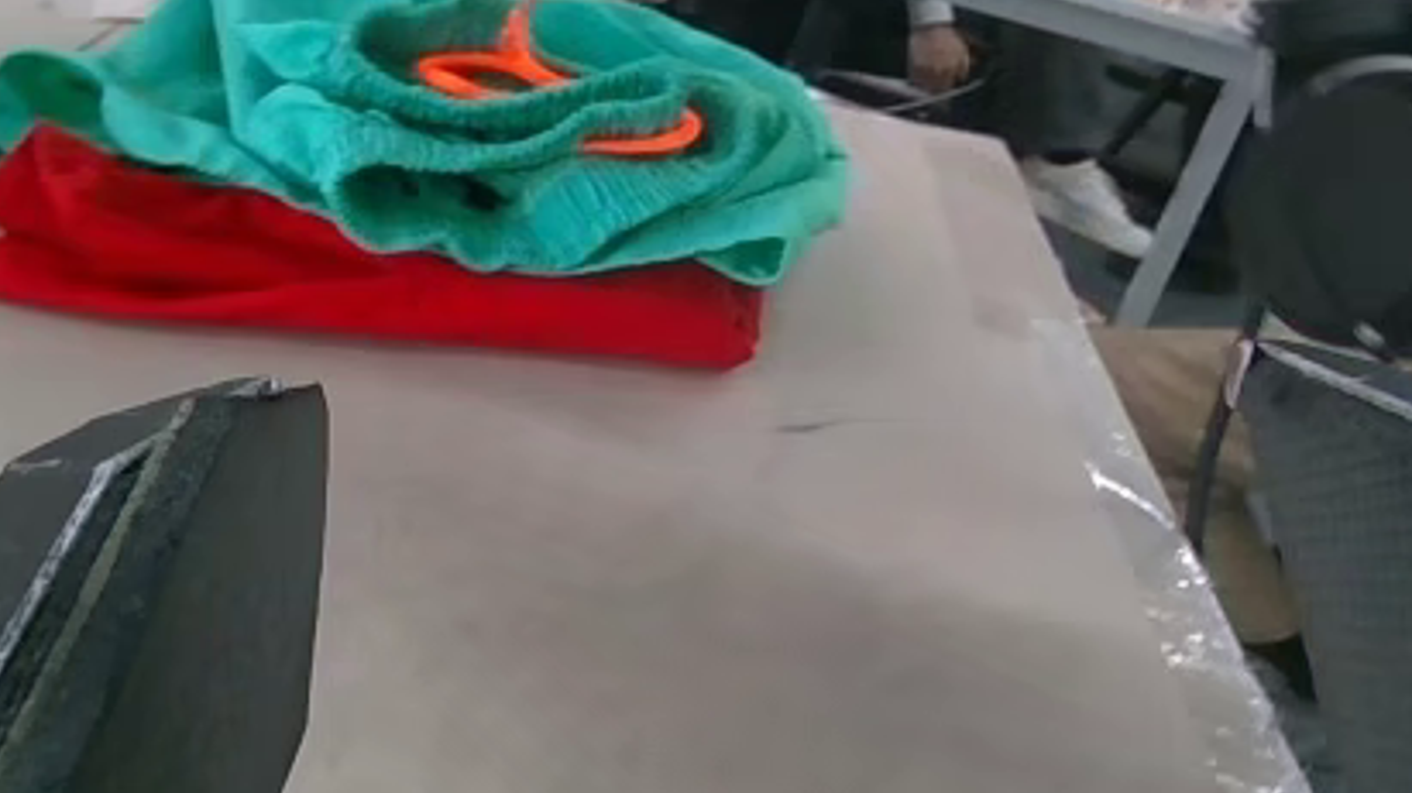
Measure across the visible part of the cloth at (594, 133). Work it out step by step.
Real size ≈ 24.7 cm
Edges: (139, 31), (843, 190)
Apparent size = √((843 − 139)² + (190 − 31)²) = 722 px
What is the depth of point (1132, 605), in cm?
34.6
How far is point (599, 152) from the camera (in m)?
0.405
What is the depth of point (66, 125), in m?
0.423
